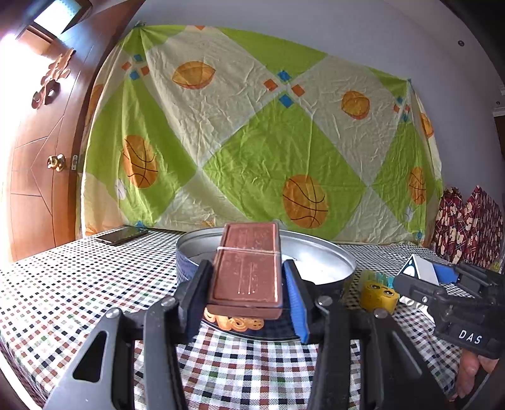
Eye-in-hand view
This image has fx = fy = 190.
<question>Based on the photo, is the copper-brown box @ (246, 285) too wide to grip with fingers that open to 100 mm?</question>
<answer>No.</answer>
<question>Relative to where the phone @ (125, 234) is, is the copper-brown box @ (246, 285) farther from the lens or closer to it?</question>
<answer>closer</answer>
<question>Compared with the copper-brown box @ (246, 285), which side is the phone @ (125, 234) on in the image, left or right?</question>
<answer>left</answer>
